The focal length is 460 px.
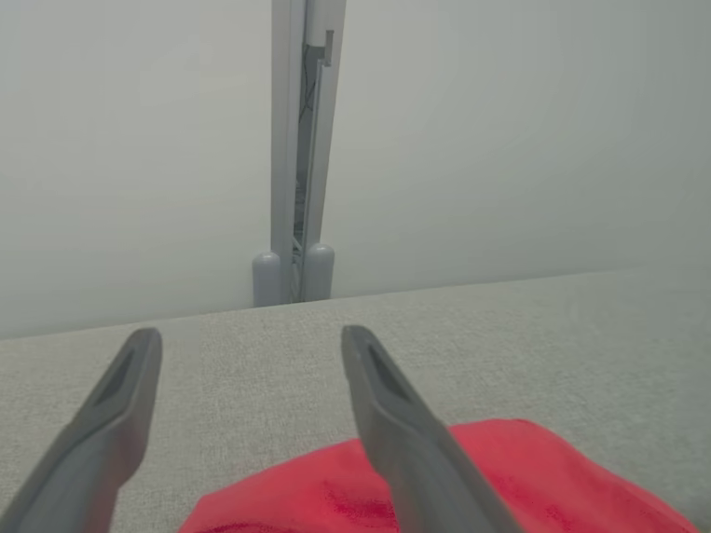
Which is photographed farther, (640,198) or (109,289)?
(640,198)

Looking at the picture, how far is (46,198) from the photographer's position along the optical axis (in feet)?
1.519

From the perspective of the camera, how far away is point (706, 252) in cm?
85.9

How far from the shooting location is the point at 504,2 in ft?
1.665

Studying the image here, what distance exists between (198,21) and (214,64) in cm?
4.1

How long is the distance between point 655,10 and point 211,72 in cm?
48.7

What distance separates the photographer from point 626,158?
2.256ft

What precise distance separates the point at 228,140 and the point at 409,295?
26.2 cm

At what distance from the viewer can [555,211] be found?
0.711 metres

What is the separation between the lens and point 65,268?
1.724 ft

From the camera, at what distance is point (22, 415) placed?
0.242 m

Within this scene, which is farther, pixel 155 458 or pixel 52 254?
pixel 52 254

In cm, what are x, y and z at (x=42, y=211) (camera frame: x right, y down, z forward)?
(-35.6, -6.5, 47.1)

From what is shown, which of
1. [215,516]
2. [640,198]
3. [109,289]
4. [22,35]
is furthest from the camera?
[640,198]

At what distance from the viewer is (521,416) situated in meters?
0.287

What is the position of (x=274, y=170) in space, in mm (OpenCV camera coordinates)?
(-95, -113, 536)

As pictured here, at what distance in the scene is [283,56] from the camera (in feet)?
1.525

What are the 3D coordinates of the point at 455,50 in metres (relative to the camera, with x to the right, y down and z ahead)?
(0.103, -0.229, 0.523)

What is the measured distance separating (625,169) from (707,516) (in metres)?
0.547

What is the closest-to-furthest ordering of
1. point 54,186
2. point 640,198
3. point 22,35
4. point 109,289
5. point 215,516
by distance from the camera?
1. point 215,516
2. point 22,35
3. point 54,186
4. point 109,289
5. point 640,198

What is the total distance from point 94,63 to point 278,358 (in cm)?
33.9

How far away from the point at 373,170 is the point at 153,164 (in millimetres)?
263
